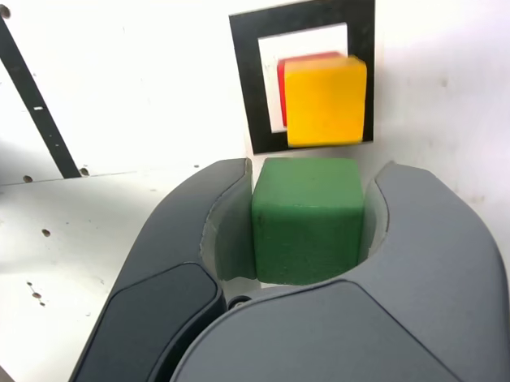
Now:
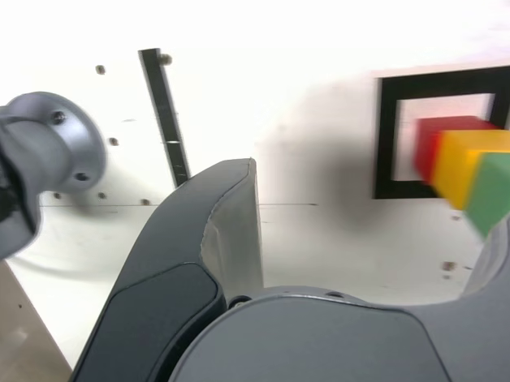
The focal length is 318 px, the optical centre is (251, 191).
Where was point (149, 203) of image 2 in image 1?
[31, 180]
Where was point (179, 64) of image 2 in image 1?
[18, 16]
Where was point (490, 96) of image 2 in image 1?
[346, 27]
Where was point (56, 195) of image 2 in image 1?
out of view
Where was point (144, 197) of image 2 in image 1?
[26, 173]
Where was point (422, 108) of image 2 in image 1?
[280, 46]
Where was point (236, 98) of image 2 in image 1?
[88, 52]
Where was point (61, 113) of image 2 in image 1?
out of view
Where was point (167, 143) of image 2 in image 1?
[31, 110]
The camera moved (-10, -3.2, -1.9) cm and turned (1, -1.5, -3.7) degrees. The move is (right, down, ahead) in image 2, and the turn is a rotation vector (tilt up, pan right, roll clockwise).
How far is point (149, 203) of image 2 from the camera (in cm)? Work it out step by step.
Same point in image 1: (31, 180)
Lens distortion: small
Without the rotation = (31, 180) rotated by (-1, 1.5, 3.7) degrees = (44, 172)
Disparity in x = 44 - 149 = -105 px
Pixels from centre = 44 - 251 = -207 px
Depth = (focal length * move right - pixels from centre * move ahead) / disparity = (318 * (-10) - (-207) * (-1.9)) / (-105) = (-3180 - 393.3) / (-105) = -3573.3 / (-105) = 34.0 cm
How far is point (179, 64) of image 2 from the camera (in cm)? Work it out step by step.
Same point in image 1: (18, 16)
Lens distortion: small
Without the rotation = (18, 16) rotated by (-1, 1.5, 3.7) degrees = (44, 12)
Disparity in x = 44 - 179 = -135 px
Pixels from centre = 44 - 251 = -207 px
Depth = (focal length * move right - pixels from centre * move ahead) / disparity = (318 * (-10) - (-207) * (-1.9)) / (-135) = (-3180 - 393.3) / (-135) = -3573.3 / (-135) = 26.5 cm
